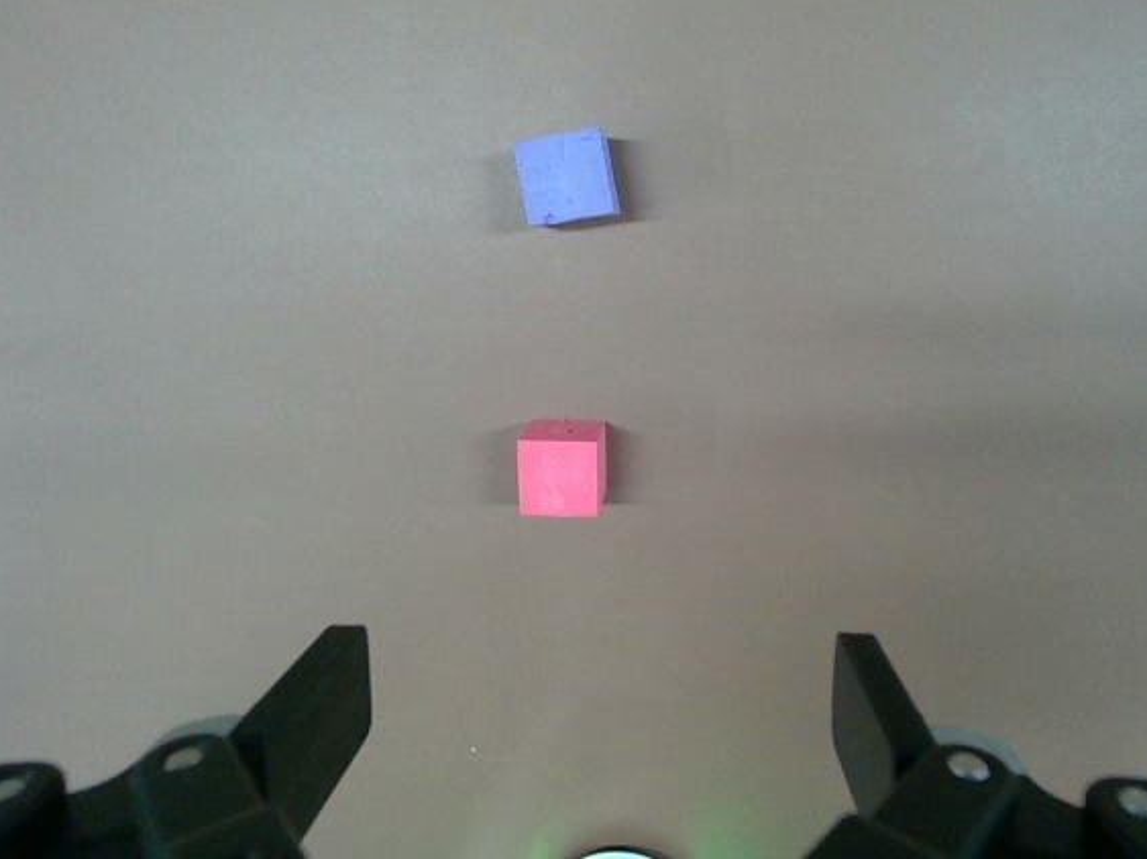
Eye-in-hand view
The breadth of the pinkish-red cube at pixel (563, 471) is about 68 mm.
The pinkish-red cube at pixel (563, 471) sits 585 mm from the camera.
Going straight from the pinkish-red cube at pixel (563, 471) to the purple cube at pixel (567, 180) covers 210 mm.
